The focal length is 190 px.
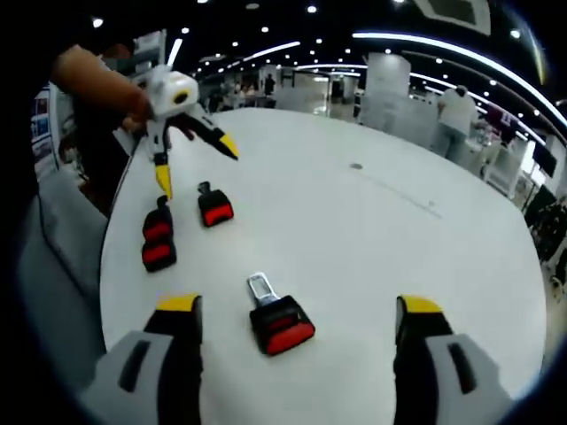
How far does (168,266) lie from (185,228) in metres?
0.078

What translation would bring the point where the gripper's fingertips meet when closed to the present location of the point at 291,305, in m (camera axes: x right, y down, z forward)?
(-0.002, 0.016, 0.025)

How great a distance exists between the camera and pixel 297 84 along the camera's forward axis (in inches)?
180.92

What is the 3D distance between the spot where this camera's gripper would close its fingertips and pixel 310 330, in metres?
0.046

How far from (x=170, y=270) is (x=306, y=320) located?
18.8 centimetres

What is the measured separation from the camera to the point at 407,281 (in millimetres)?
200

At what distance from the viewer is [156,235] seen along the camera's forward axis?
227 millimetres

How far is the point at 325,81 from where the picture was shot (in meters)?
4.427

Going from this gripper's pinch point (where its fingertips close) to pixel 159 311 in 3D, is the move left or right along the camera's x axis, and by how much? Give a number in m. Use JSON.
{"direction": "left", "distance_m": 0.076}

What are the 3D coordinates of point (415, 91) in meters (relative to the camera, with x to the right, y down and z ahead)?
(3.399, -3.367, 3.296)

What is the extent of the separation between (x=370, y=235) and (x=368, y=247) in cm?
2.6

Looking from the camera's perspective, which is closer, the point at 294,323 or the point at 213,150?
the point at 294,323

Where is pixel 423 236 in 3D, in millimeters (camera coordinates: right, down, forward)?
(233, 35, 262)

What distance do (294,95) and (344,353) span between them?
6.804ft

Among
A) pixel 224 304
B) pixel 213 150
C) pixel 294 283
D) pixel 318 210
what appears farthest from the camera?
pixel 213 150

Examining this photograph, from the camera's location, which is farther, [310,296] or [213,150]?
[213,150]

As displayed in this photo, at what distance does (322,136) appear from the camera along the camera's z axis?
67.7 centimetres

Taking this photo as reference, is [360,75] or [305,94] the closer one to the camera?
[305,94]

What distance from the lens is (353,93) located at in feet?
13.863

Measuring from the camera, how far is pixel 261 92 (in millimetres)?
4787

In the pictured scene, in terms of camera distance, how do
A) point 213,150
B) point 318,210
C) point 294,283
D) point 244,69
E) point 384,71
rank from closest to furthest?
point 294,283, point 318,210, point 213,150, point 384,71, point 244,69

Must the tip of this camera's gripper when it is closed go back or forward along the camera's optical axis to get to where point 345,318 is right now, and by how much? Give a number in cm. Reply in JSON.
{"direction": "forward", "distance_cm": 4.6}

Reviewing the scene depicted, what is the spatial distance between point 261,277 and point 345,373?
14.4 cm

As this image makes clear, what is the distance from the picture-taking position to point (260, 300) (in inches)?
7.03

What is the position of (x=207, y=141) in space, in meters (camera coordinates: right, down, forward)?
(-0.131, -0.122, 0.264)

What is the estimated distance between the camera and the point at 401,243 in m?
0.253

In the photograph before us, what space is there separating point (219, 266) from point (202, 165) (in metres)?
0.366
